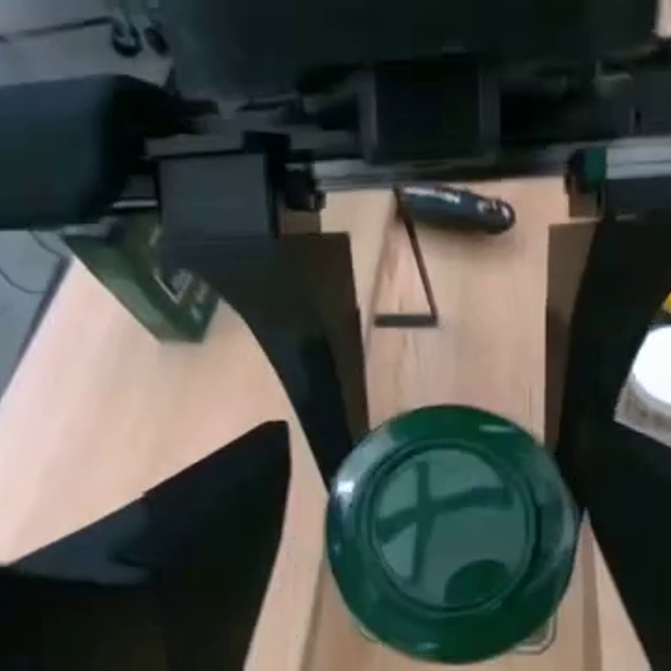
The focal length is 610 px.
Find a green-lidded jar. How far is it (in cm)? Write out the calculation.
Position in the image: (450, 522)
Edges: (340, 590), (560, 480)
Span in pixels = sqrt((560 - 340)**2 + (590 - 480)**2) = 246 px
True span ~ 4.2 cm
Depth = focal length * true span / span in pixels = 610 * 4.2 / 246 = 10.4 cm
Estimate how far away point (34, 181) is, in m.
0.108
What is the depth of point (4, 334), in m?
1.698
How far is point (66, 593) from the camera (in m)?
0.043
